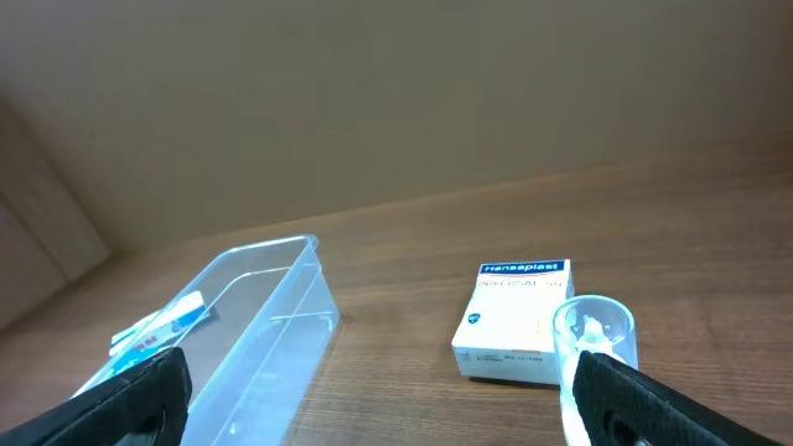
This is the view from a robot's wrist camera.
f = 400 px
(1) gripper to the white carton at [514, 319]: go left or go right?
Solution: The side of the gripper that the white carton is on is the right.
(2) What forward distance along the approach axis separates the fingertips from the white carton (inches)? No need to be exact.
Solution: The approach depth from the fingertips to the white carton is about 7 inches.
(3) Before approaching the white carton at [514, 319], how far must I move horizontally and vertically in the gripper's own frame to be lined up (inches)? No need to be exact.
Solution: The sideways and vertical offset from the gripper's axis to the white carton at [514, 319] is 4 inches right and 5 inches down.
